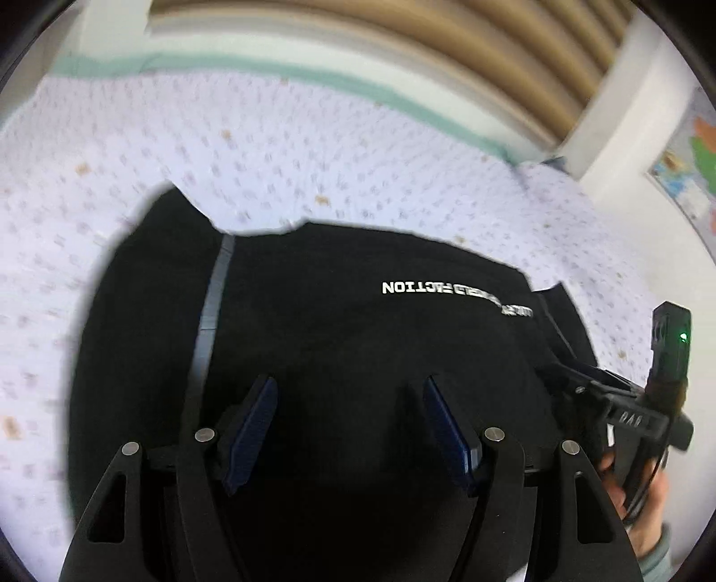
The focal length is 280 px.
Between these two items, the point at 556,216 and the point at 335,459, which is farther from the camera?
the point at 556,216

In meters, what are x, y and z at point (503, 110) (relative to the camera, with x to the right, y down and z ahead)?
(0.531, -0.682, 0.680)

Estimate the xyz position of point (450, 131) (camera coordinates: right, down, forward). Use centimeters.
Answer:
(31.2, -54.6, 70.2)

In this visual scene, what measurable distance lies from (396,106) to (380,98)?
54mm

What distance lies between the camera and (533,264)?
49.8 centimetres

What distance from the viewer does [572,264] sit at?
22.13 inches

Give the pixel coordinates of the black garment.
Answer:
[340, 340]

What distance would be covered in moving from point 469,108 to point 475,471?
100.9 cm

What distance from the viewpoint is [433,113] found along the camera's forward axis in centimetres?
72.1

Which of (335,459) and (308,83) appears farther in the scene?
(308,83)

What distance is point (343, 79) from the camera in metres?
0.605

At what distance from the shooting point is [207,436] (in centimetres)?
7.7

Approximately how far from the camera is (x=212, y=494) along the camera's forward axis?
0.179 feet

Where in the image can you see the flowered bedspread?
(112,179)

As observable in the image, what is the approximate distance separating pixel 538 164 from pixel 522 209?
1.013ft

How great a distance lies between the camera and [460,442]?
7.9cm

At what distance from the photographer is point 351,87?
2.001 ft

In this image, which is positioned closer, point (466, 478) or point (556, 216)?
point (466, 478)

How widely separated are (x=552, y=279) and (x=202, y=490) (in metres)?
0.668
